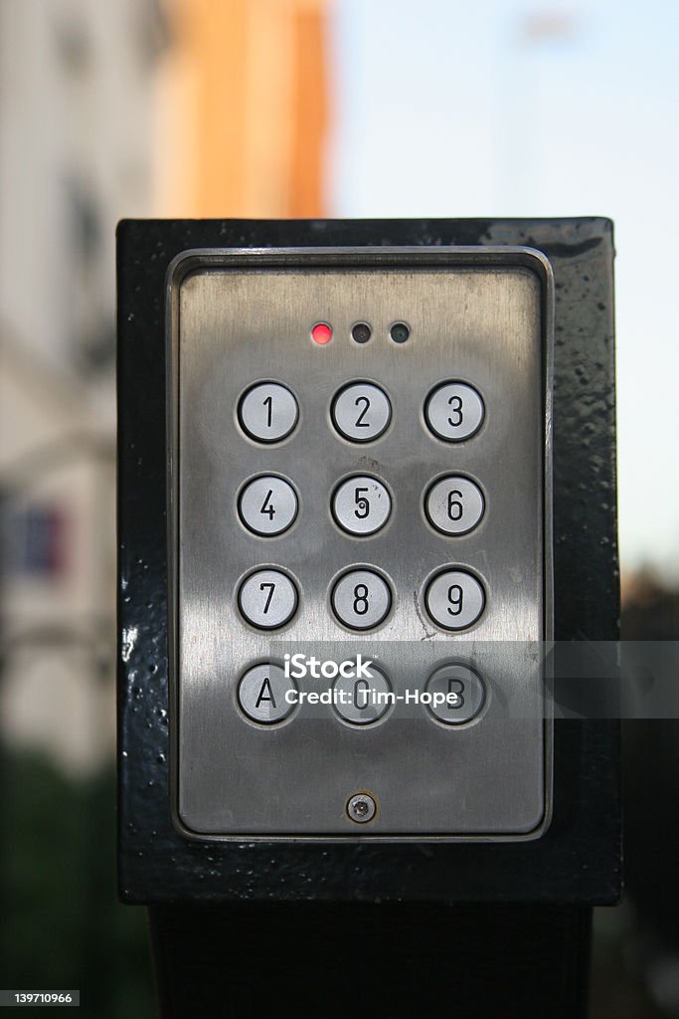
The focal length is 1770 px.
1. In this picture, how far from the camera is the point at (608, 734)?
36.7 centimetres
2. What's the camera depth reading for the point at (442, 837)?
36.6 centimetres
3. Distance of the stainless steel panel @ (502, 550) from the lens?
36.7 centimetres
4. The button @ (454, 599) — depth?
36.5 centimetres
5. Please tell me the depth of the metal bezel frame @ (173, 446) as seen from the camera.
36.9 centimetres
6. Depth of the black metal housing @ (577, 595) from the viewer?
36.6 centimetres
